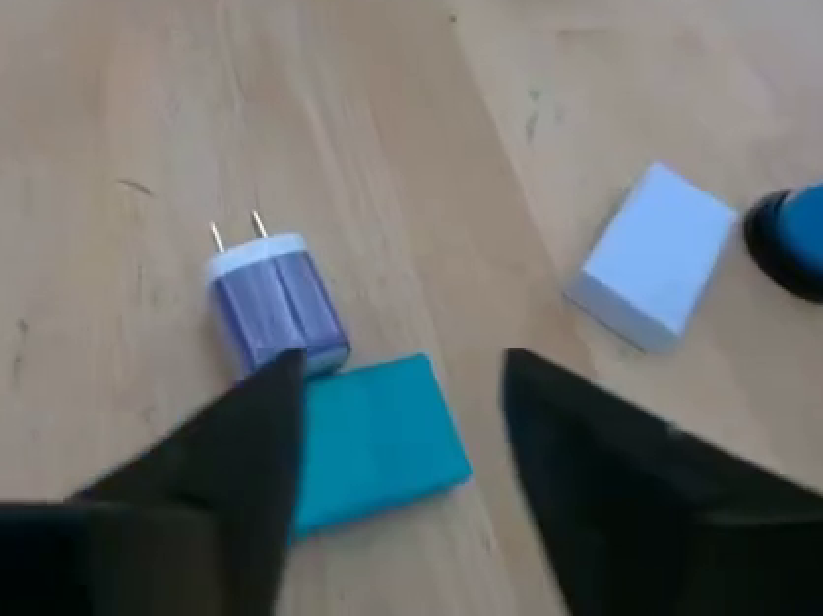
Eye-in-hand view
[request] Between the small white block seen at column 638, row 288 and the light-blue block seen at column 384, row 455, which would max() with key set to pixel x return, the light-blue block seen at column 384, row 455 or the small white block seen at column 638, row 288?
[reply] The small white block.
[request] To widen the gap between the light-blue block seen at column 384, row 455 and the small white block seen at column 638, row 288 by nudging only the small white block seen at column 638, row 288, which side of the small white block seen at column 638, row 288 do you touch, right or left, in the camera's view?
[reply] Left.
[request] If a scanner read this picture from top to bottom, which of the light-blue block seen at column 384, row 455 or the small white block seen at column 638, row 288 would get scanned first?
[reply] The small white block.
